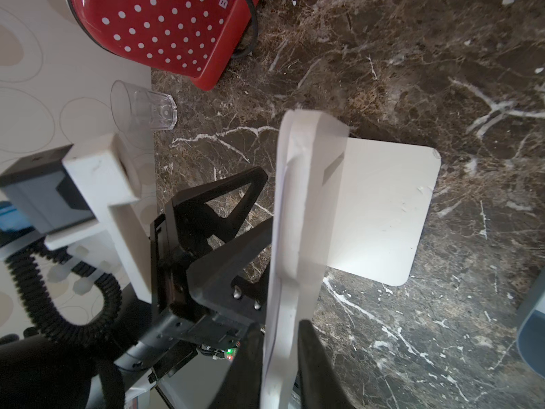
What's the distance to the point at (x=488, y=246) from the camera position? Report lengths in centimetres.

20.7

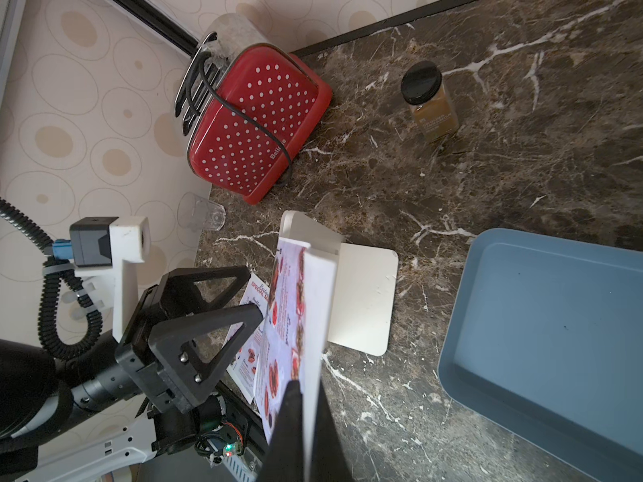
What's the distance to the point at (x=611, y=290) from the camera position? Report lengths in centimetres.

28.3

